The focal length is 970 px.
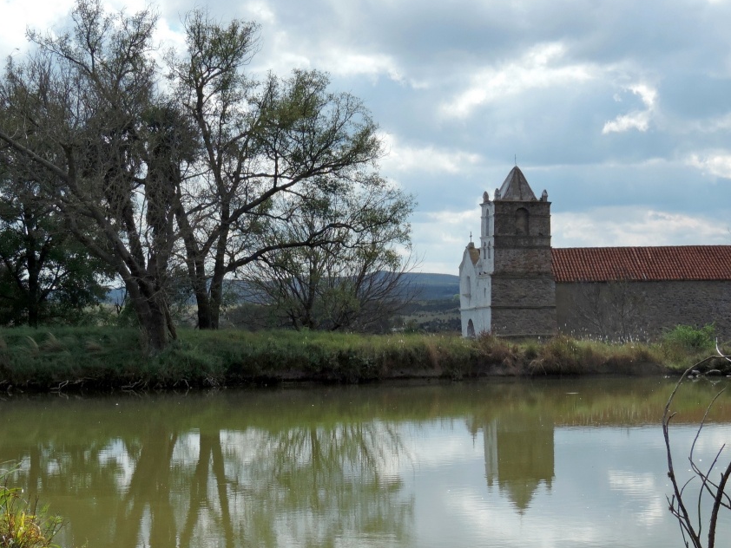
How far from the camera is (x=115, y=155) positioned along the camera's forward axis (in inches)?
1016

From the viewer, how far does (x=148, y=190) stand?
2767 cm

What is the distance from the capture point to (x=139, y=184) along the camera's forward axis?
28364 millimetres

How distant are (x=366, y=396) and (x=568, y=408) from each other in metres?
5.30

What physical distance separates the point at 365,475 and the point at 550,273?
109ft

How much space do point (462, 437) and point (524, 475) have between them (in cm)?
412

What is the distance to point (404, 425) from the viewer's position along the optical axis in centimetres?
1900

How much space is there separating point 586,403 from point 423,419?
4848 mm

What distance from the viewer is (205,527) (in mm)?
9997

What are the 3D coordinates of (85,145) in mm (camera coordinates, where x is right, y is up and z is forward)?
(-7318, 3370, 25061)

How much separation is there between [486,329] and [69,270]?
66.4 ft

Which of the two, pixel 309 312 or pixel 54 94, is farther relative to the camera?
pixel 309 312

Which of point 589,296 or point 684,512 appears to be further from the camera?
point 589,296

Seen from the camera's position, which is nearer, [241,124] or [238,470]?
[238,470]

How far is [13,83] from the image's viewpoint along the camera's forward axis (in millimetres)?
25329

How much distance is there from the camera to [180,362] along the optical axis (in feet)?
85.8

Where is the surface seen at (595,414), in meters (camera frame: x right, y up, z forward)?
(4.83, -2.95, 20.89)

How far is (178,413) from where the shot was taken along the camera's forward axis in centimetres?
2088

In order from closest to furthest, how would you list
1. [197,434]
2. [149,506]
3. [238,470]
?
[149,506], [238,470], [197,434]

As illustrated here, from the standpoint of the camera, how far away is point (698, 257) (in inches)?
1840

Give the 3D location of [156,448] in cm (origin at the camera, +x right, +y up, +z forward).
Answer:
(-340, -285, 1578)

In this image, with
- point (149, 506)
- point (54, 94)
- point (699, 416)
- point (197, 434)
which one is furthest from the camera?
point (54, 94)

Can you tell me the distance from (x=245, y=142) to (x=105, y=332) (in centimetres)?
734
